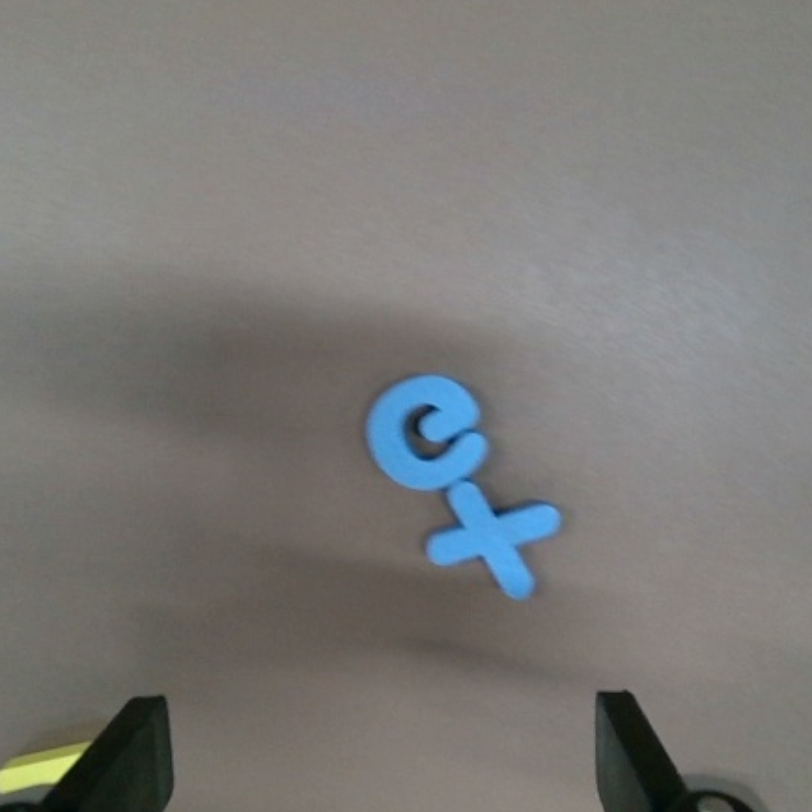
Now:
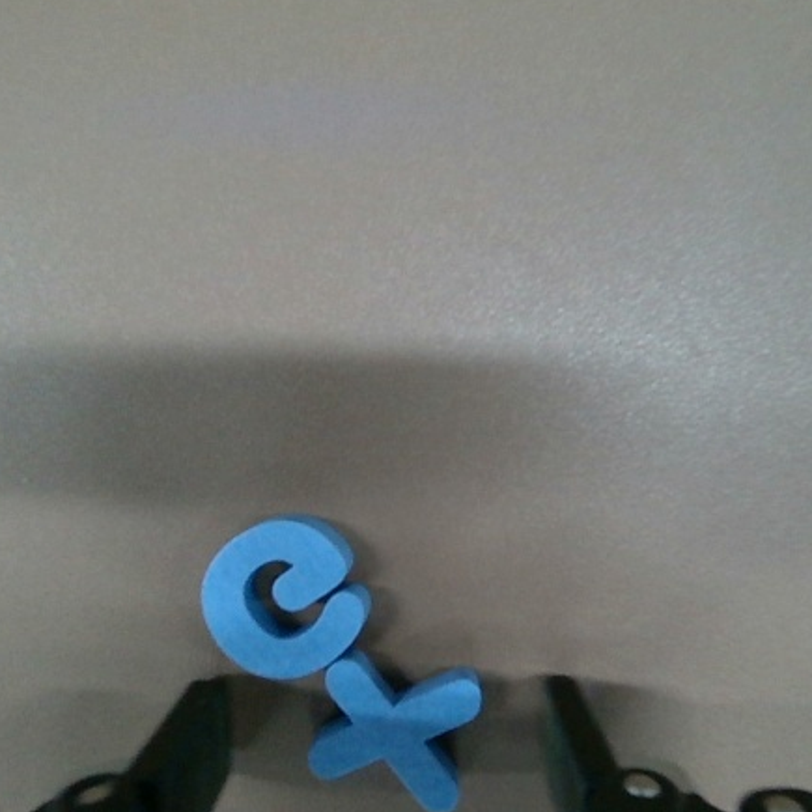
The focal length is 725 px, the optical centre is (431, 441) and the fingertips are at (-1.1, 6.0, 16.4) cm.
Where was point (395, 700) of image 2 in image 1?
[496, 515]
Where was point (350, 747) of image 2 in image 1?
[459, 543]
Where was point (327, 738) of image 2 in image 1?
[442, 536]
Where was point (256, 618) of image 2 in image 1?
[405, 444]
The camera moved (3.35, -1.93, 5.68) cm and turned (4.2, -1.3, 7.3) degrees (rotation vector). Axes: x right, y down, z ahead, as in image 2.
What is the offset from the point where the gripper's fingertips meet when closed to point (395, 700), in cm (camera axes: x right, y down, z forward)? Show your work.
In image 1: (496, 515)
Lens distortion: small
Corrected for the turn = (496, 515) rotated by (-4.2, 1.3, -7.3) degrees = (526, 559)
Disparity in y = 559 - 700 = -141 px
Pixels from centre = 559 - 441 = 118 px
Depth = (focal length * move down - pixels from centre * move ahead) / disparity = (725 * (-1.93) - 118 * 5.68) / (-141) = (-1399.25 - 670.24) / (-141) = -2069.49 / (-141) = 14.7 cm
Right of the camera = (x - centre x) * depth / focal length = (395 - 431) * 14.7 / 725 = -0.7 cm
Down from the camera = (y - centre y) * depth / focal length = (700 - 441) * 14.7 / 725 = 5.3 cm
From the fingertips = (right, down, depth) - fingertips = (-0.7, 5.3, 14.7) - (-1.1, 6.0, 16.4) = (0.4, -0.7, -1.7) cm
Between the fingers? yes
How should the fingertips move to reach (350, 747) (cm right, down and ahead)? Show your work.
In image 1: (459, 543)
Lens distortion: small
Corrected for the turn = (459, 543) rotated by (-4.2, 1.3, -7.3) degrees = (492, 592)
Disparity in y = 592 - 747 = -155 px
Pixels from centre = 592 - 441 = 151 px
Depth = (focal length * move down - pixels from centre * move ahead) / disparity = (725 * (-1.93) - 151 * 5.68) / (-155) = (-1399.25 - 857.68) / (-155) = -2256.93 / (-155) = 14.6 cm
Right of the camera = (x - centre x) * depth / focal length = (350 - 431) * 14.6 / 725 = -1.6 cm
Down from the camera = (y - centre y) * depth / focal length = (747 - 441) * 14.6 / 725 = 6.2 cm
From the fingertips = (right, down, depth) - fingertips = (-1.6, 6.2, 14.6) - (-1.1, 6.0, 16.4) = (-0.5, 0.2, -1.8) cm
Between the fingers? yes
